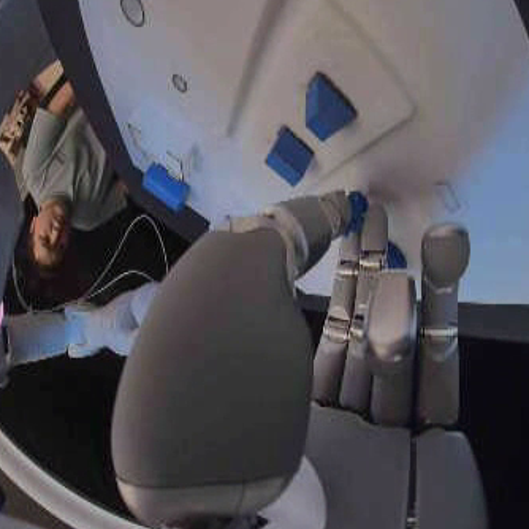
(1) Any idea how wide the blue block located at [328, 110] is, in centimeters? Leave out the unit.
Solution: 1.9
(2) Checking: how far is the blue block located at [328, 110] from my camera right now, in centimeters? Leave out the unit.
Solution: 7.5
